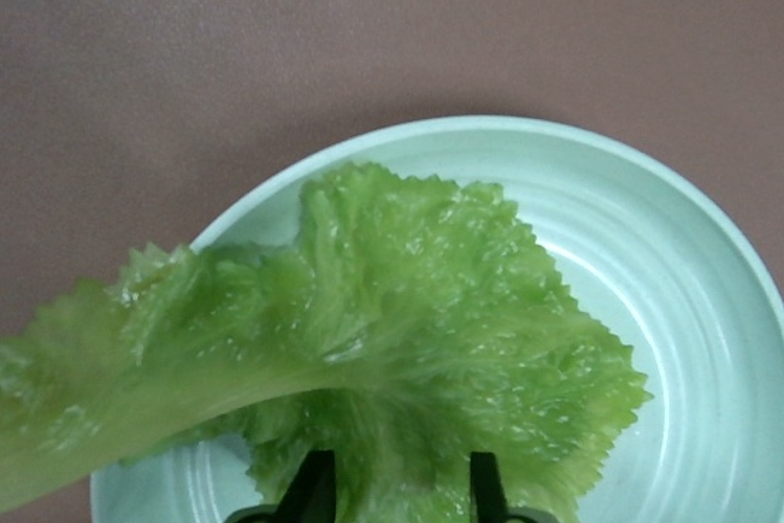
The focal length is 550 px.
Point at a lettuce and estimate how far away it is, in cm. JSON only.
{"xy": [404, 345], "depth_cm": 13.6}
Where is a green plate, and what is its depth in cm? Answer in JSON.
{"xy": [716, 359], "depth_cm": 16.8}
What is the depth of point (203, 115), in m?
0.15
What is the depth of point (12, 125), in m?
0.14
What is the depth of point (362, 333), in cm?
13.2
